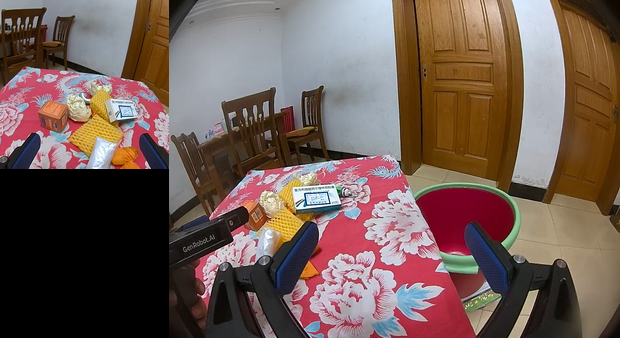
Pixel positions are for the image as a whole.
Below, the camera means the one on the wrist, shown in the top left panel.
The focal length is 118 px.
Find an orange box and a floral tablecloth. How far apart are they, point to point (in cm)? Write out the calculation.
Orange box: pixel (52, 116), depth: about 21.0 cm
Floral tablecloth: pixel (3, 122), depth: about 22.1 cm
Difference across the image: about 13.9 cm
Depth difference = 22.1 - 21.0 = 1.1 cm
Total distance = sqrt(difference across the image^2 + depth difference^2) = sqrt(13.9^2 + 1.1^2) = 13.9 cm
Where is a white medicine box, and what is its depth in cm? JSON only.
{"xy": [121, 110], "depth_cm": 25.6}
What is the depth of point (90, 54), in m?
1.66
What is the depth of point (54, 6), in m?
1.63
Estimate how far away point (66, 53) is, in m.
1.75
